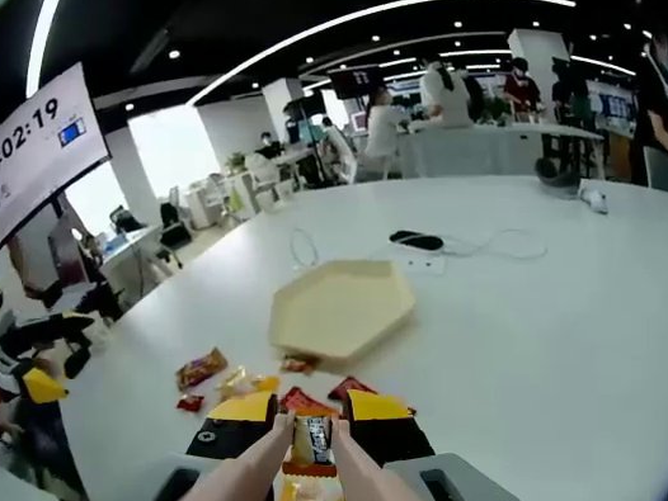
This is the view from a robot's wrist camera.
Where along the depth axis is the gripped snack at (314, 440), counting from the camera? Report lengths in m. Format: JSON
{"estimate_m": 0.09}
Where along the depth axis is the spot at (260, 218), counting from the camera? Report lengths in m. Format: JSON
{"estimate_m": 0.99}
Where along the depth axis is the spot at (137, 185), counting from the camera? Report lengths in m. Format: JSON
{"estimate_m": 3.89}
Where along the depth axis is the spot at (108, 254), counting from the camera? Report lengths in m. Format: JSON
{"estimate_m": 1.70}
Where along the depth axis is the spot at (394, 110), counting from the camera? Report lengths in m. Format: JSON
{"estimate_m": 2.13}
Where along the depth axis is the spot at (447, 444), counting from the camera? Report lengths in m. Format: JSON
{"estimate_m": 0.18}
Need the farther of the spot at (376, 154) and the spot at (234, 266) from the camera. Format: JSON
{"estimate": "spot at (376, 154)"}
